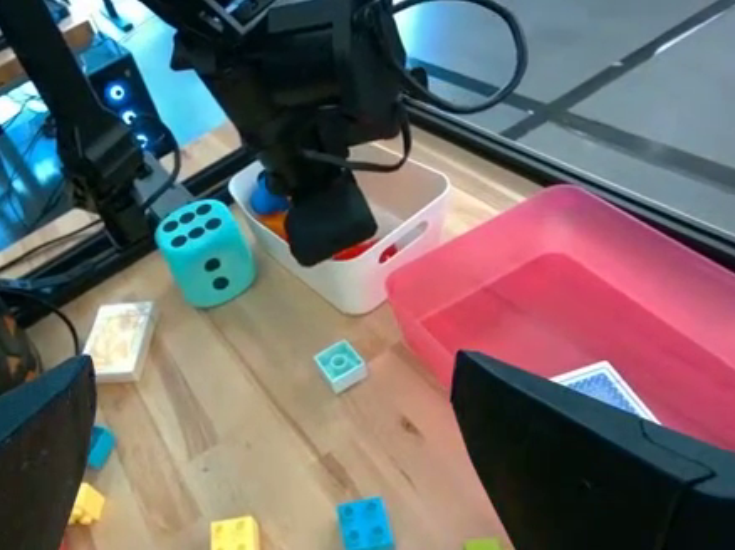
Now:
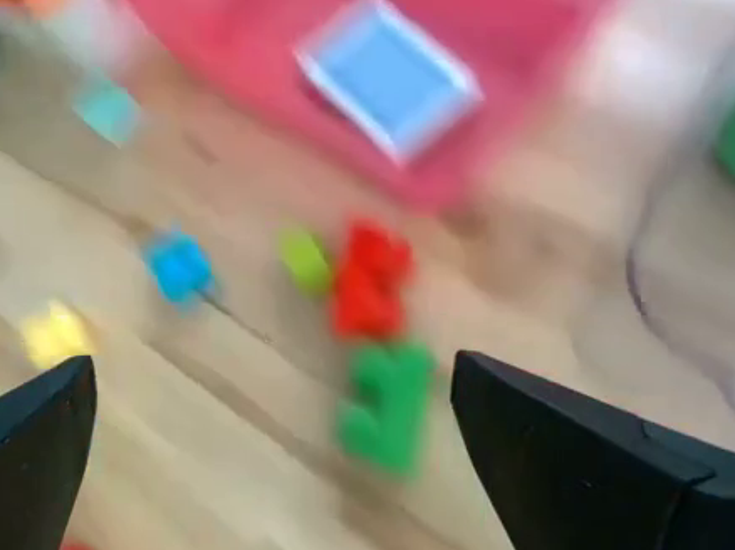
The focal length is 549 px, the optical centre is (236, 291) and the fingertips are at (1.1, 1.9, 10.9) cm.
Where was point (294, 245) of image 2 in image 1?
out of view
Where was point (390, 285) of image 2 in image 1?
out of view
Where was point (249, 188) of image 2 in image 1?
[446, 477]
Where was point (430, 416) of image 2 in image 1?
out of view
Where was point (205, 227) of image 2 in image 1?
[396, 495]
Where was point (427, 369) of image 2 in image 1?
out of view
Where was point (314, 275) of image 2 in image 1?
out of view
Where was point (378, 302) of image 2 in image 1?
out of view
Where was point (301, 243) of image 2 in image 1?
out of view
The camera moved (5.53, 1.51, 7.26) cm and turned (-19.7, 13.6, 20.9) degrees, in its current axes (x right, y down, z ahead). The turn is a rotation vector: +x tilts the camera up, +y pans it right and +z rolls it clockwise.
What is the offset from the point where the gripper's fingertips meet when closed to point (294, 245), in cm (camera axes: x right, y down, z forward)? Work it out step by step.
Same point in image 1: out of view, so can't triangulate
Estimated depth ~ 30.5 cm
Right of the camera = (x - centre x) * depth / focal length = (294 - 236) * 30.5 / 549 = 3.2 cm
Down from the camera = (y - centre y) * depth / focal length = (245 - 291) * 30.5 / 549 = -2.6 cm
From the fingertips = (right, down, depth) - fingertips = (3.2, -2.6, 30.5) - (1.1, 1.9, 10.9) = (2.1, -4.5, 19.6) cm
Between the fingers? no
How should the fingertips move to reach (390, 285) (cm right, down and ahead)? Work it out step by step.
Same point in image 1: out of view, so can't triangulate
Estimated depth ~ 29.5 cm
Right of the camera = (x - centre x) * depth / focal length = (390 - 236) * 29.5 / 549 = 8.3 cm
Down from the camera = (y - centre y) * depth / focal length = (285 - 291) * 29.5 / 549 = -0.3 cm
From the fingertips = (right, down, depth) - fingertips = (8.3, -0.3, 29.5) - (1.1, 1.9, 10.9) = (7.2, -2.2, 18.6) cm
Between the fingers? no
